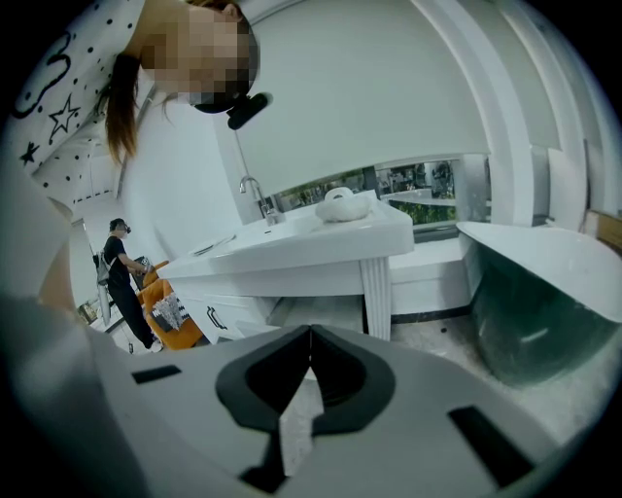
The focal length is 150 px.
<question>Looking at this photo, what's the depth of the surface at <443, 239>, in millimeters?</question>
<answer>801</answer>
<question>ok so the surface at <241, 188> and the surface at <402, 282>, which one is further away from the camera in this shot</question>
<answer>surface at <402, 282></answer>
<question>how far away is the surface at <443, 239> from the surface at <223, 185>
Answer in millimeters.</question>
<answer>1493</answer>
<question>hey which is further back, the surface at <233, 192> or the surface at <226, 270></question>
<answer>surface at <233, 192></answer>
<question>Can you measure the surface at <222, 227> to the surface at <226, 270>, in millimeters?</question>
<answer>797</answer>
<question>Which is at a greater distance from the camera, the surface at <223, 185> or the surface at <222, 227>?</question>
<answer>surface at <222, 227></answer>
<question>Give an estimate of the distance between the surface at <402, 282> and the surface at <233, 192>. Answer in millimeters.</question>
<answer>1127</answer>
